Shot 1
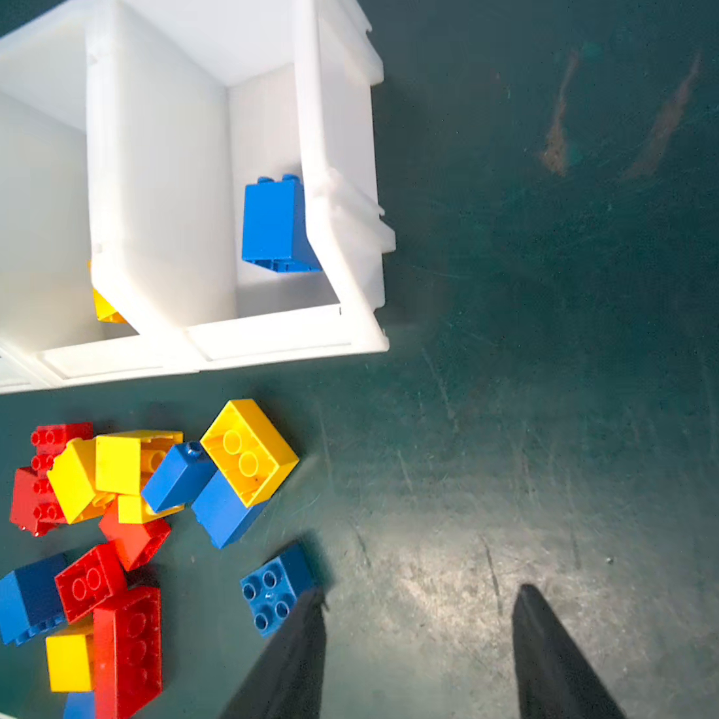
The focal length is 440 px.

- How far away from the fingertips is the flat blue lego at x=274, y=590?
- About 7.0in
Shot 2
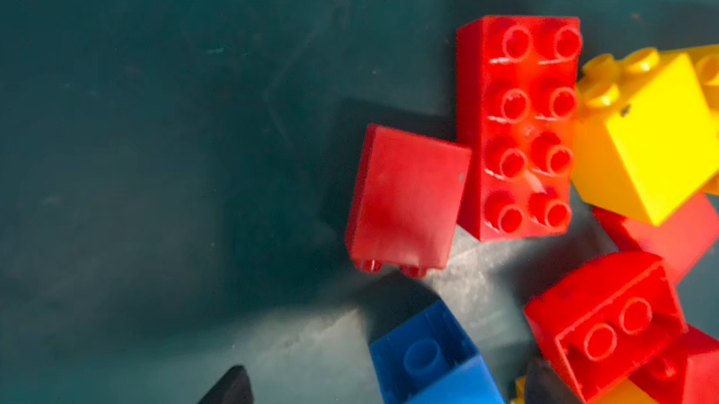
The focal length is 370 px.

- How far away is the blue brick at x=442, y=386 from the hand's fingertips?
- About 1.0in
